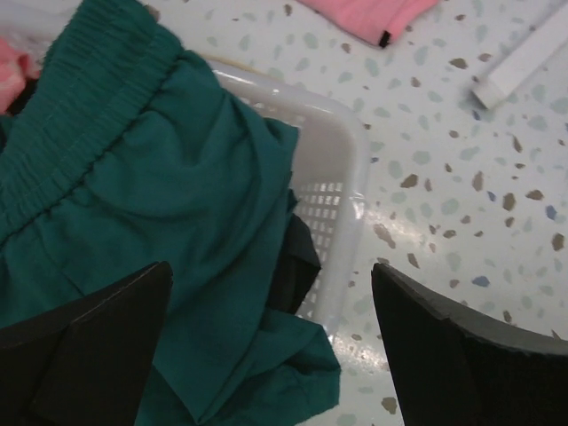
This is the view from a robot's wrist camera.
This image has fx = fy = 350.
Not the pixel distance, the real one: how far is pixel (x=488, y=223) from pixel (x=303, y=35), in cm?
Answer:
It comes to 26.9 cm.
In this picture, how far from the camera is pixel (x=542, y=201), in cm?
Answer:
36.4 cm or so.
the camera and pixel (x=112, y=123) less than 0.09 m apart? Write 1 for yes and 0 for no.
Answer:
0
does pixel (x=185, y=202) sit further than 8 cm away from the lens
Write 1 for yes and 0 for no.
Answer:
1
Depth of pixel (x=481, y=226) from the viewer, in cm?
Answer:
Depth: 35.7 cm.
